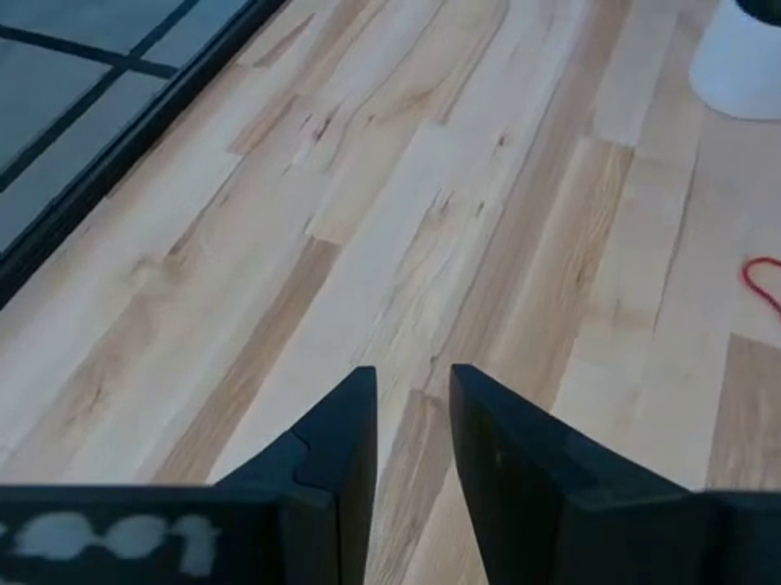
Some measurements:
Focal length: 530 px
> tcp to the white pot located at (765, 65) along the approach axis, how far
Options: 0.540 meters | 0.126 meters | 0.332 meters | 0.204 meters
0.332 meters
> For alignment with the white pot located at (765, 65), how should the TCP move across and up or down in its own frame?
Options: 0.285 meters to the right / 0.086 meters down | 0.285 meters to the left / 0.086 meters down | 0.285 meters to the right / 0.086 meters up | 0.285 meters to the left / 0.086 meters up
0.285 meters to the right / 0.086 meters up
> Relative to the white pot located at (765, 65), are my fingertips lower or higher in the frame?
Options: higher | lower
lower
